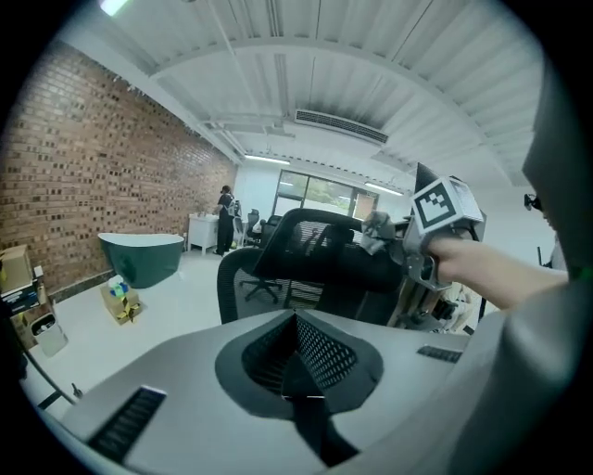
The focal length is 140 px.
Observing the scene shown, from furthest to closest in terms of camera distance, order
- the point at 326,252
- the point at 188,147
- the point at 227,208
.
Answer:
the point at 227,208
the point at 188,147
the point at 326,252

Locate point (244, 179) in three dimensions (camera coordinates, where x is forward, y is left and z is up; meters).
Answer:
(4.196, 1.680, 1.795)

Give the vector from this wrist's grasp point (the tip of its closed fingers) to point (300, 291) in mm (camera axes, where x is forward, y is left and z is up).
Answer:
(196, -2, -76)

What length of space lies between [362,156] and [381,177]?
174.3 centimetres

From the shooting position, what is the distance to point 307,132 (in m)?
1.892

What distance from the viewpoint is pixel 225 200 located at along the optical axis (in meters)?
2.794

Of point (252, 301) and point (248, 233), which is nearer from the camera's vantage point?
point (252, 301)

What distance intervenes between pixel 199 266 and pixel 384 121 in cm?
373.5

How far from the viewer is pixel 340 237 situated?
281 mm

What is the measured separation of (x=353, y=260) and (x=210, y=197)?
3.821 meters

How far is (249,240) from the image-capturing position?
12.097 feet

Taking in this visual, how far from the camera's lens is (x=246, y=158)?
13.221 ft

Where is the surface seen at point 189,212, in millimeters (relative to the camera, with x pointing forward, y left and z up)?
(2521, 2252, 467)

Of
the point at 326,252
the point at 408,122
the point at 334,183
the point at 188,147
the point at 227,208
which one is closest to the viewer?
the point at 326,252

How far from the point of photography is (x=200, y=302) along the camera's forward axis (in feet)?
4.484

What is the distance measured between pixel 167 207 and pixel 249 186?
8.800ft

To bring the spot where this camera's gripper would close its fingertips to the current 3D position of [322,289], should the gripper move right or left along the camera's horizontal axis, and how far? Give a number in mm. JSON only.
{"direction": "right", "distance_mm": 54}

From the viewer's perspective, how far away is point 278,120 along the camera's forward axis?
6.221 feet

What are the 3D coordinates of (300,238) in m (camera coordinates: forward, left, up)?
(0.269, -0.009, -0.007)

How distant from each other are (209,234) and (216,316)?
6.629 ft

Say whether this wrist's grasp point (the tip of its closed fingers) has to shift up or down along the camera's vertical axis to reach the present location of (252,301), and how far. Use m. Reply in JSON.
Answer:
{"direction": "down", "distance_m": 0.106}

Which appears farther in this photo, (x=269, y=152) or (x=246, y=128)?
(x=269, y=152)

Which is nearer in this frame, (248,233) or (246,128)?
(246,128)

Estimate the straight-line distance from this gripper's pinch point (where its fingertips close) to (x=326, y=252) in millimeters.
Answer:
181

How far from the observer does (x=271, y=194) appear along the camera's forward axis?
14.127 feet

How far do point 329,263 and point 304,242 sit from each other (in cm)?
7.0

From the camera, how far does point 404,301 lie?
0.979m
